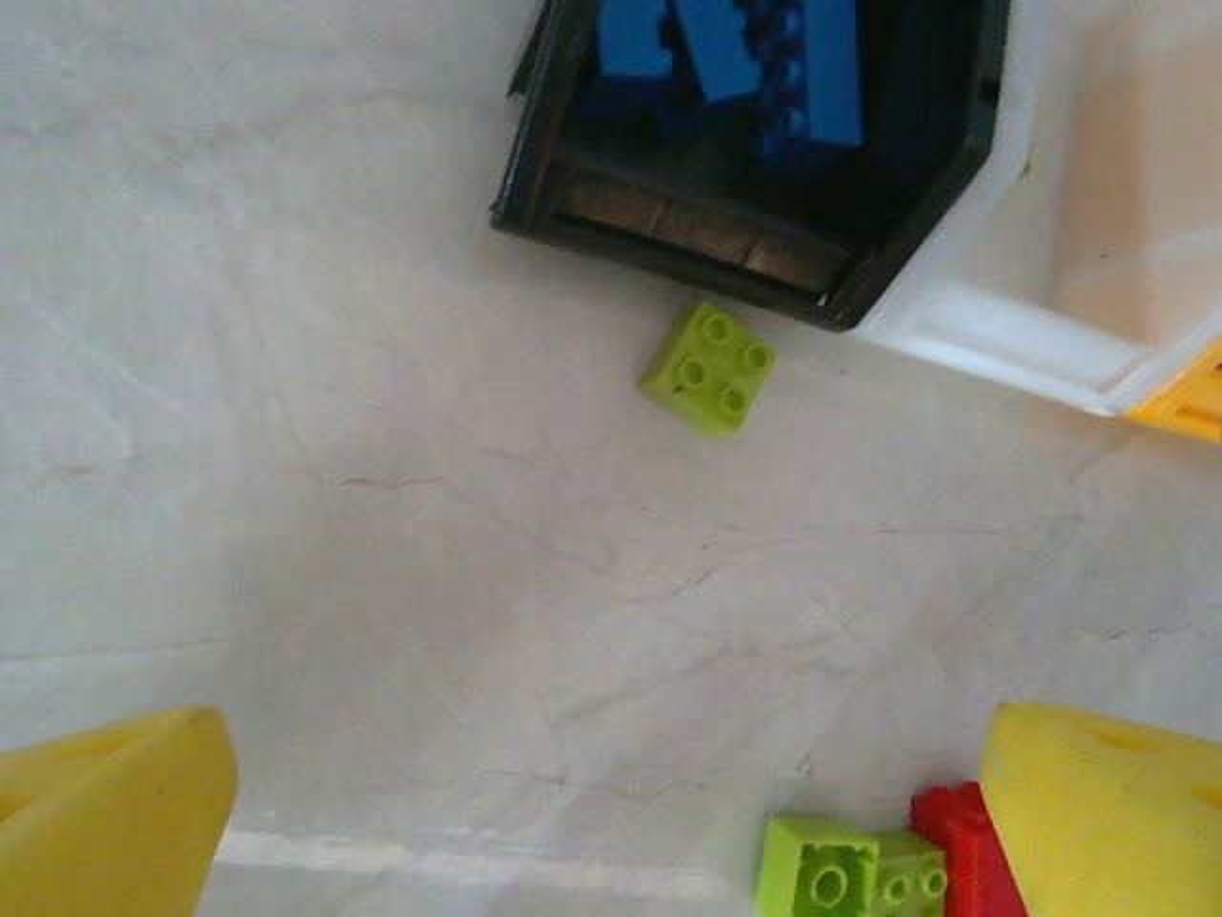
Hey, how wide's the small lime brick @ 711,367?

approx. 3.4cm

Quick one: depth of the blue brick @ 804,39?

approx. 23.3cm

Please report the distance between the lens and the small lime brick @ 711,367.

approx. 23.7cm

